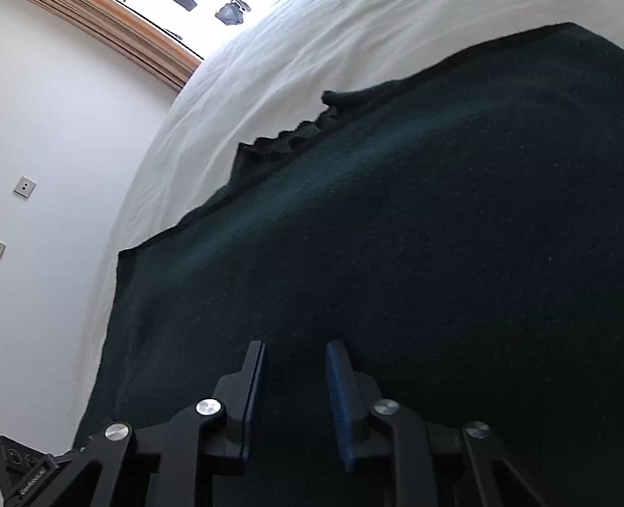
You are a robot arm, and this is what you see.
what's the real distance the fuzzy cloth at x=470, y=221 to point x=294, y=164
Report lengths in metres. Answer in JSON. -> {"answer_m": 0.13}
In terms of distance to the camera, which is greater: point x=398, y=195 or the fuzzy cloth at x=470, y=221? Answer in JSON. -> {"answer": "point x=398, y=195"}
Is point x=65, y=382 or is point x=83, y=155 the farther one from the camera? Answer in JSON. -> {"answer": "point x=83, y=155"}
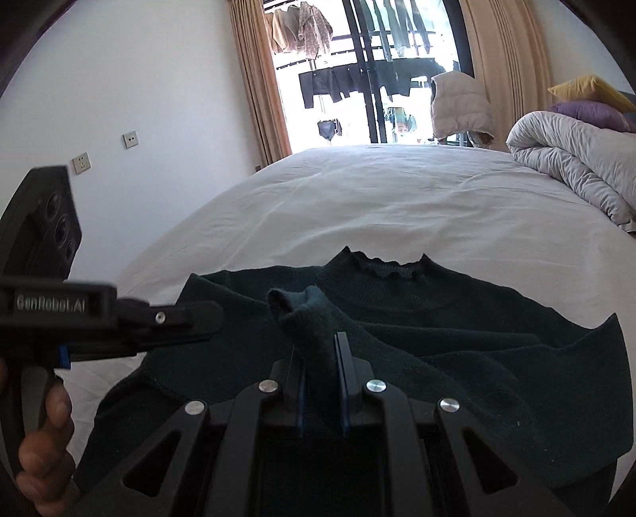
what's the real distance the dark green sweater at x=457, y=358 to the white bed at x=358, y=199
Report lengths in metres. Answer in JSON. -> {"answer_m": 0.42}
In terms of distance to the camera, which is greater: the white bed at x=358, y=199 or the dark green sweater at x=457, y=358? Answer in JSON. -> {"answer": "white bed"}
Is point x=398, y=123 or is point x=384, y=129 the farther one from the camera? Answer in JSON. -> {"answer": "point x=398, y=123"}
